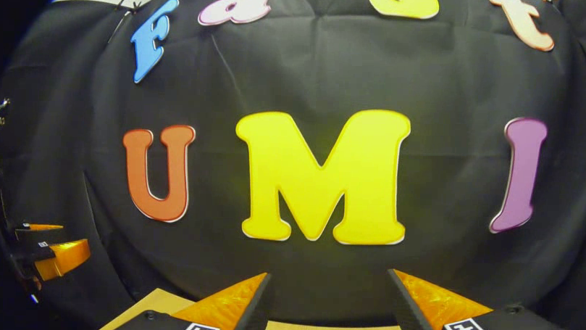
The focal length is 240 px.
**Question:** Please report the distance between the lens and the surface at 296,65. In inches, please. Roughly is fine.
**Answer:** Around 19 inches.

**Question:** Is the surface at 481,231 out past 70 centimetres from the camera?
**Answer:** Nope.

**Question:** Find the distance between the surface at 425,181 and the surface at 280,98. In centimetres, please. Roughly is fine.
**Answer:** Around 36 centimetres.

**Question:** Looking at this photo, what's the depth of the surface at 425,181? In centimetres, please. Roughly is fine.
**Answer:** Around 41 centimetres.

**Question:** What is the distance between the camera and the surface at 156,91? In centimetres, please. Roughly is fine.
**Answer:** Around 54 centimetres.

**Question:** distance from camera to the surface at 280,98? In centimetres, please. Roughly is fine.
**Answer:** Around 48 centimetres.

